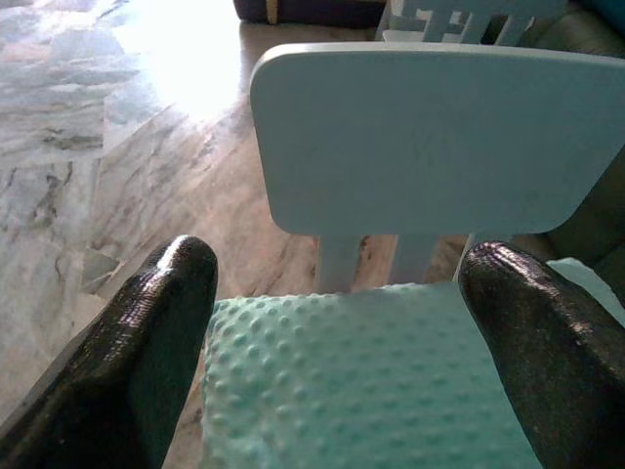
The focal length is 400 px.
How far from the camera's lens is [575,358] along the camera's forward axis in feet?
0.213

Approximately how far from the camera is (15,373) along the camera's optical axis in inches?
30.26

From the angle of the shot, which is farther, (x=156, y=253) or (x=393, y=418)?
(x=393, y=418)

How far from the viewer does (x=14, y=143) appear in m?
1.178

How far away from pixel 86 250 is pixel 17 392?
13.12 inches

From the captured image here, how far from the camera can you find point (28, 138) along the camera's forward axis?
1196 mm

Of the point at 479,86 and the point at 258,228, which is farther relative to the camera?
the point at 258,228

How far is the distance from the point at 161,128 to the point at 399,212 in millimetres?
1080

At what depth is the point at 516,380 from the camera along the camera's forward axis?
0.081 meters

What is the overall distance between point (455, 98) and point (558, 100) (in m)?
0.098

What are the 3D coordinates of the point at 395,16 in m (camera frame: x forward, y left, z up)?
(1.226, -0.245, 0.671)

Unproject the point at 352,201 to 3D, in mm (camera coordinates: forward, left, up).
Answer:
(406, -36, 31)

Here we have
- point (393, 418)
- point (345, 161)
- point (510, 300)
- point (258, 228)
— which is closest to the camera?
point (510, 300)

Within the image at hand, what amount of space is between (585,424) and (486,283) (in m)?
0.034

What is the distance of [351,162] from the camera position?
0.375 metres

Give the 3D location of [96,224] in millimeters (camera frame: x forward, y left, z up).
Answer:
(1006, 566, 19)

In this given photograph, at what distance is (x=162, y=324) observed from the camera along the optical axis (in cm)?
7.0

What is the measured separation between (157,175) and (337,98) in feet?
3.056

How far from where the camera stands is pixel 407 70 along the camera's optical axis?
0.327 meters

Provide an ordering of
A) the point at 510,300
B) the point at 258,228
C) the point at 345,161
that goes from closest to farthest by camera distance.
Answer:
the point at 510,300, the point at 345,161, the point at 258,228

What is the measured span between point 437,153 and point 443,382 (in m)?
0.208

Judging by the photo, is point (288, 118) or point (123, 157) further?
point (123, 157)

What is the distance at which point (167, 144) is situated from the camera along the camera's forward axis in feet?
4.015
